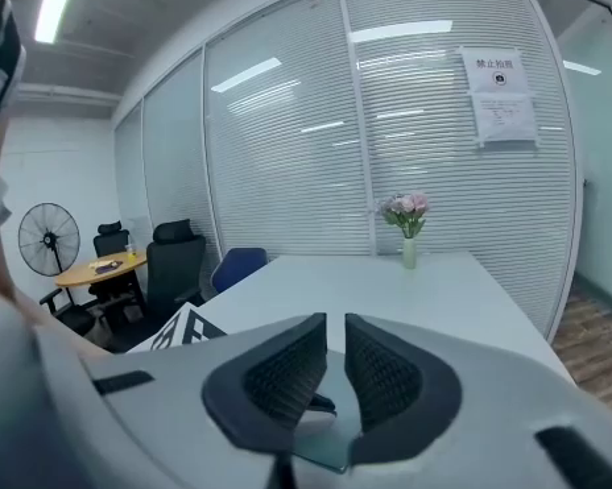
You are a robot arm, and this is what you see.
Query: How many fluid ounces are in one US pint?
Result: There are 16 US fluid ounces in one US pint.
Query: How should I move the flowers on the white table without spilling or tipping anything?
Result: Grip the vase gently around its body and keep it upright as you lift it slowly.
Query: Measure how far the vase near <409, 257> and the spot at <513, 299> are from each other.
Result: That's roughly 0.692 meters.
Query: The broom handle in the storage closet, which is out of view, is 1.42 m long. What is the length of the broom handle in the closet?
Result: 1.42 m
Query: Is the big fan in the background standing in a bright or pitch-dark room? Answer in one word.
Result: Bright
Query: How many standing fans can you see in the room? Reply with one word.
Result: One
